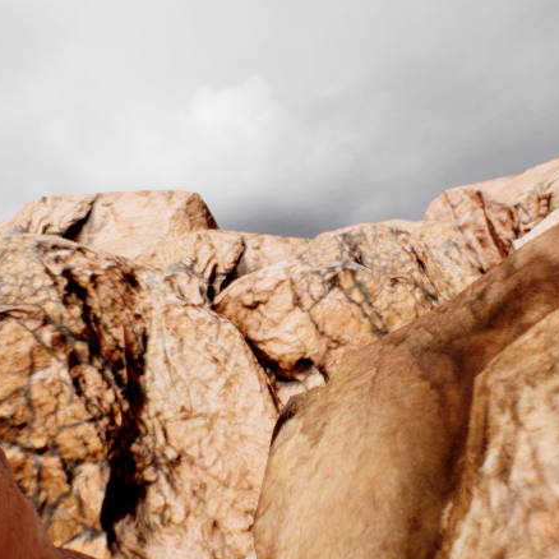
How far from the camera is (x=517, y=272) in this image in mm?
6370

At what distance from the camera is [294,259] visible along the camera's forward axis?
128ft

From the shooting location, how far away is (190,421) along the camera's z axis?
87.5ft

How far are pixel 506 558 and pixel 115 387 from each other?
80.2 feet

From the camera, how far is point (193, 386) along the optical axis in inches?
1115

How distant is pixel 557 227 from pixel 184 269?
104 ft

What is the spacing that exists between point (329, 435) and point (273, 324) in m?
29.0

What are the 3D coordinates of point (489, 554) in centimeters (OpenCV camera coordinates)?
(168, 221, 306)

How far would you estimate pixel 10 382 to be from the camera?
2093 centimetres

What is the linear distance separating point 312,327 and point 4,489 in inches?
1144

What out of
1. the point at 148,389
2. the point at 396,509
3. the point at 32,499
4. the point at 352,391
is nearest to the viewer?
the point at 396,509

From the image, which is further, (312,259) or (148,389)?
(312,259)

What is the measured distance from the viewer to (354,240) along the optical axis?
38.6 metres

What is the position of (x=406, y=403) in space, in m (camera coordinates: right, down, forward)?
(1.61, 1.58, 4.98)

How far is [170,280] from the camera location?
3435cm

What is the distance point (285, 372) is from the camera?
32568 millimetres

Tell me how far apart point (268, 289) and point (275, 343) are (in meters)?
5.14

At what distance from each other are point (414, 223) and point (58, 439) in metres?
47.4

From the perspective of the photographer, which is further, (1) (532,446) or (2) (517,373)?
(2) (517,373)

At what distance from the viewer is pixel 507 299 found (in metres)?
6.17

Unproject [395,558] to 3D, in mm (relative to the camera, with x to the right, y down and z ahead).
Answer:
(1008, 2434, 3360)

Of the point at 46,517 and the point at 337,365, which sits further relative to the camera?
the point at 337,365

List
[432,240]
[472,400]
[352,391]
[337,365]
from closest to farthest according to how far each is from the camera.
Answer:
[472,400] → [352,391] → [337,365] → [432,240]
